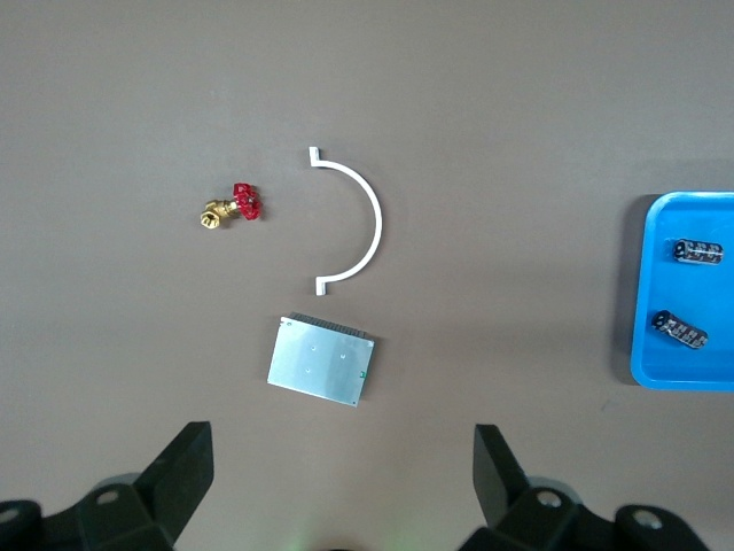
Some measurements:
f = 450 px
Does the spot at pixel 570,103 lie farther from the camera than the spot at pixel 449,520?
no

Let me know whether the spot at pixel 33,29 is farther from the camera than 30 cm.
yes

Could you estimate how far the spot at pixel 260,454 is from the camera, in centimeters? No need to be exact. Leave out the unit.
68

If I'm looking through this camera, how far away is the spot at pixel 630,355, in centimeters? No need to be exact. Leave out the unit.
62

